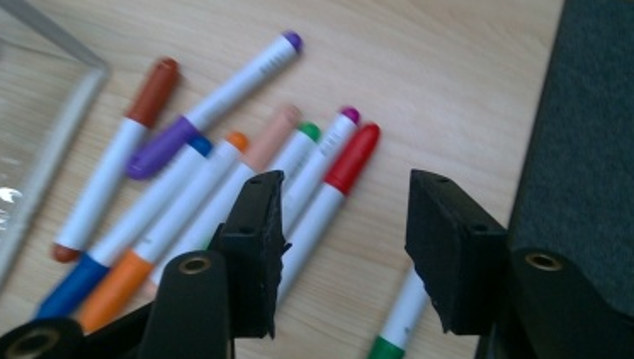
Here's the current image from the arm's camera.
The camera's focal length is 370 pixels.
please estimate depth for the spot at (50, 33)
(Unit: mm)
202 millimetres.

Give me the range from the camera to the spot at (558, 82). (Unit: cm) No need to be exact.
97 centimetres.

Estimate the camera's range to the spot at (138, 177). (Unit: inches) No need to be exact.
8 inches.

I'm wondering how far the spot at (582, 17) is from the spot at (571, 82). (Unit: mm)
207 millimetres.

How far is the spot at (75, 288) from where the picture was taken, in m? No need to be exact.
0.20 metres.

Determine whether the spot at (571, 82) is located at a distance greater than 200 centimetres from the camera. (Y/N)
N.

